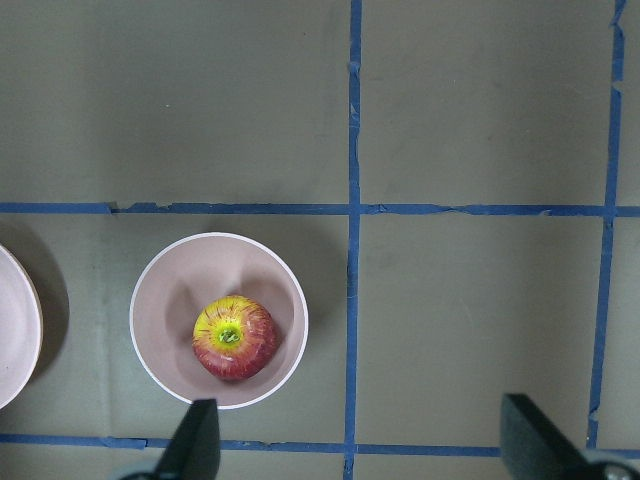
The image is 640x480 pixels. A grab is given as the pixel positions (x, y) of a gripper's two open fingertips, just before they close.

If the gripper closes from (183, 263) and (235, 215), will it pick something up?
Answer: No

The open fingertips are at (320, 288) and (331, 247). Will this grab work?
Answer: No

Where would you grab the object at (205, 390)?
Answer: [[188, 211], [217, 286]]

